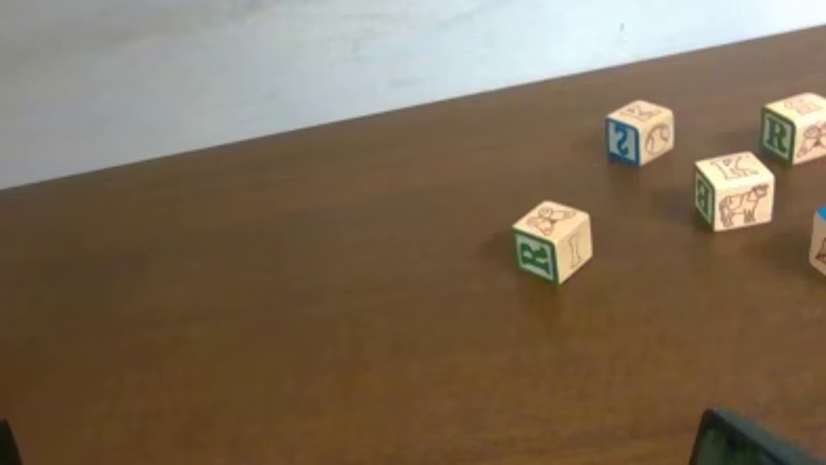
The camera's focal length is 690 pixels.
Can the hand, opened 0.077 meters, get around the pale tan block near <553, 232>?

yes

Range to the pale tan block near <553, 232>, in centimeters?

36.0 centimeters

